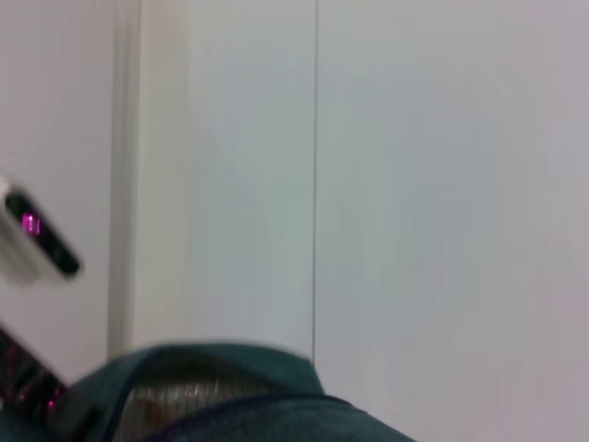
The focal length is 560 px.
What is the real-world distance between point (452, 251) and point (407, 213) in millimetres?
57

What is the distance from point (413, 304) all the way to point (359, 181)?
0.426 feet

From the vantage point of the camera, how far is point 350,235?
0.557m

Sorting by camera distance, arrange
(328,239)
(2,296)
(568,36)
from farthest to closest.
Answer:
(2,296) > (328,239) > (568,36)

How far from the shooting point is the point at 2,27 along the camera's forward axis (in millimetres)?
1283

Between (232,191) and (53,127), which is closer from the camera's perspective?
(232,191)

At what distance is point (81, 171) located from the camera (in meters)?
1.387

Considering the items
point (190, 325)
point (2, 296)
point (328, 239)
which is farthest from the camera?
point (2, 296)

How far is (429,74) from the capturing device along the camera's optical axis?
47.2 cm

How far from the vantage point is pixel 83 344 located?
4.567 feet

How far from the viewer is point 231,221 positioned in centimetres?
79.3

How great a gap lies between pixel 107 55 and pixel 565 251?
1.285 meters

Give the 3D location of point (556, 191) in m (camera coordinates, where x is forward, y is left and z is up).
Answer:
(0.388, -0.176, 0.022)

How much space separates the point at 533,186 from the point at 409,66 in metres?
0.158

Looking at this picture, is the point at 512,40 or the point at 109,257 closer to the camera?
the point at 512,40

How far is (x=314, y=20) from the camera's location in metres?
0.600

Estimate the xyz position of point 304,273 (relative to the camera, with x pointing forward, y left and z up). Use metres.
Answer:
(0.629, -0.004, -0.057)

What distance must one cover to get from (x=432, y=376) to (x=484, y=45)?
0.272 meters

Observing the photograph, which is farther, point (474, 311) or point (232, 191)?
point (232, 191)

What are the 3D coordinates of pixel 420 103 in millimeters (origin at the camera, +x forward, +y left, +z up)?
(479, -102, 102)

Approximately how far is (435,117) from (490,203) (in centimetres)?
9.0

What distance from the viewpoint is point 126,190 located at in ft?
4.500

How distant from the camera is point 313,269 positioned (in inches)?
24.10
